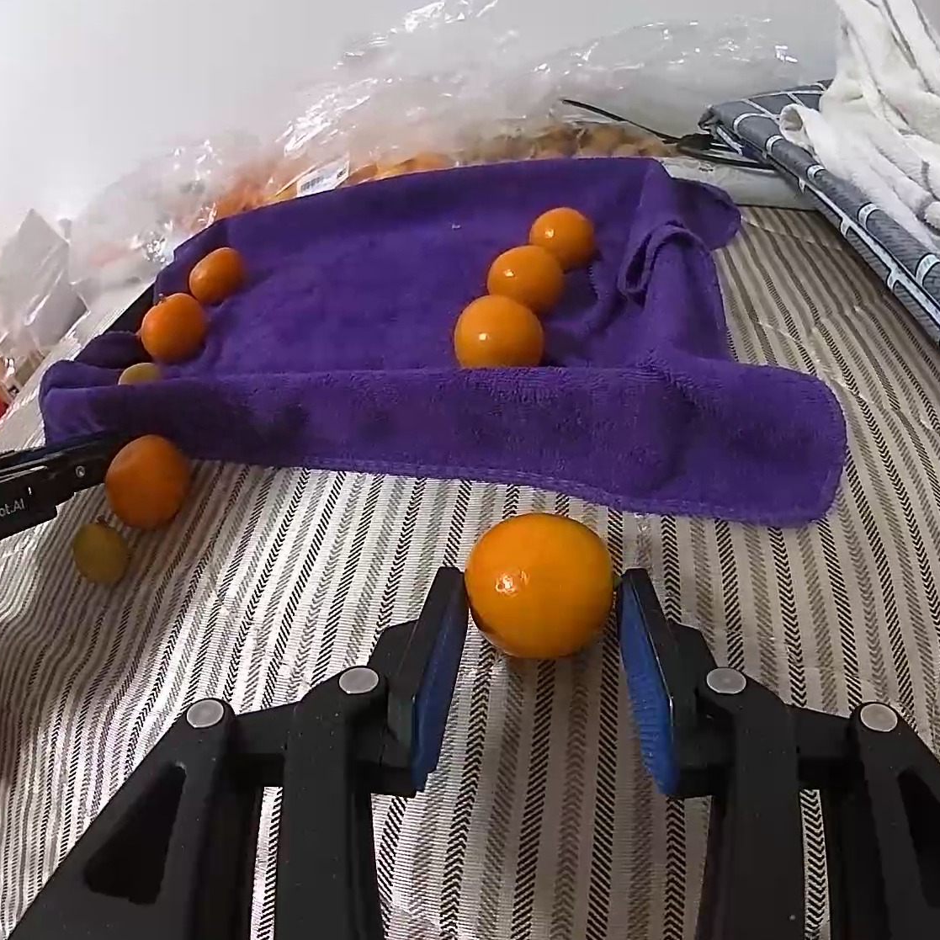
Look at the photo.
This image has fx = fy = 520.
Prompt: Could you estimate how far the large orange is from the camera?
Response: 6 inches.

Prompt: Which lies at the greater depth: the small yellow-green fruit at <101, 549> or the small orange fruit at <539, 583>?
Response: The small yellow-green fruit.

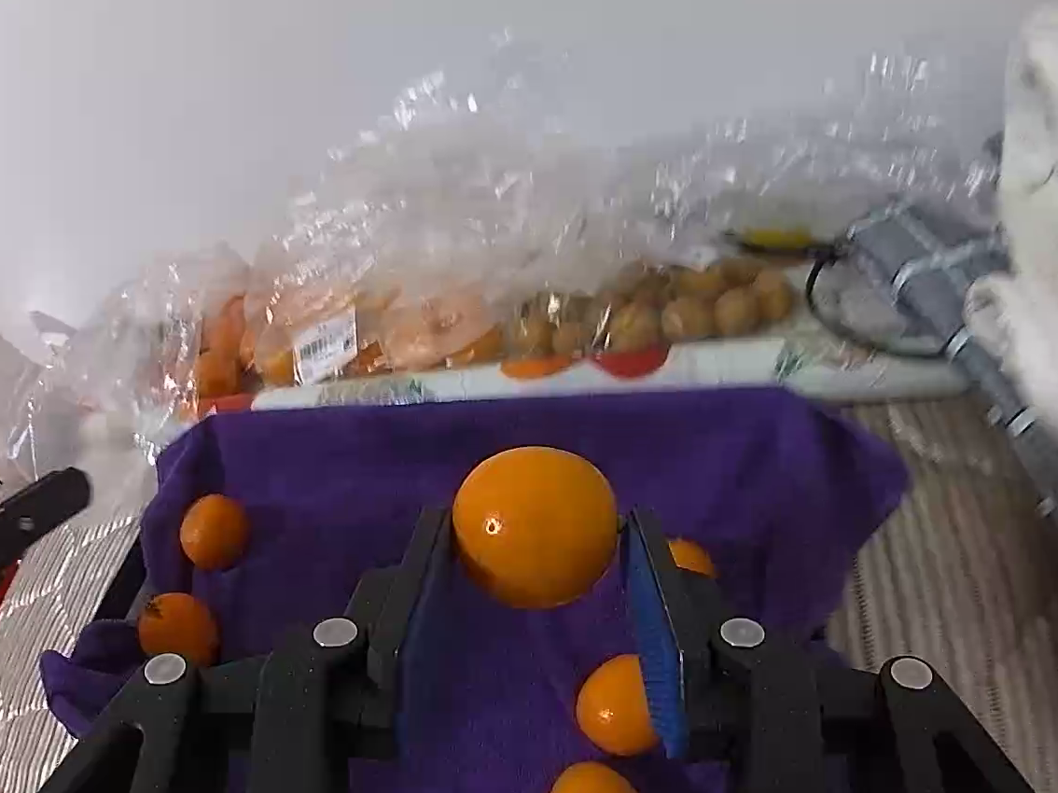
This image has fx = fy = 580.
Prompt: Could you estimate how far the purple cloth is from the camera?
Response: 11 inches.

